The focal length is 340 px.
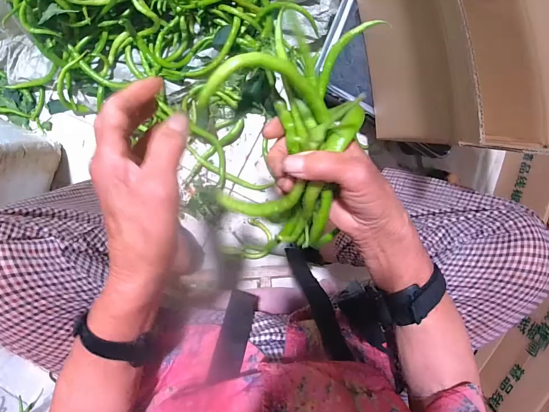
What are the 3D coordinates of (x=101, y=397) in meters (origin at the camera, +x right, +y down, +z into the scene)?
(-0.143, 0.166, 0.234)

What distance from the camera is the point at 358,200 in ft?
0.872

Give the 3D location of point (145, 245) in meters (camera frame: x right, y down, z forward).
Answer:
(-0.082, 0.025, 0.206)

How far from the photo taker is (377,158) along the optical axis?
68.2cm

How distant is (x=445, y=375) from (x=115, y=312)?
30.9 centimetres

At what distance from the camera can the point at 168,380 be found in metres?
0.332

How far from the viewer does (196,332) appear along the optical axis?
0.370 metres

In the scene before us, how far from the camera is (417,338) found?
0.292 m

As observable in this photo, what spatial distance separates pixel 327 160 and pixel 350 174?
0.020m

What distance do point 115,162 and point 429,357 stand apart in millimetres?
323

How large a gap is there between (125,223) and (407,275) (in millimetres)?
238

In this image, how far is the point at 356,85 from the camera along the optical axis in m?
0.556

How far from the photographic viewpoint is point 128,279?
214 millimetres

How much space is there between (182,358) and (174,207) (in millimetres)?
222

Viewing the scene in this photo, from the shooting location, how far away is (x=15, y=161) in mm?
412

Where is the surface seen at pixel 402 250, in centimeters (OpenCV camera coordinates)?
(11.5, 3.7, 28.8)

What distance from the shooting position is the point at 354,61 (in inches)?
21.66
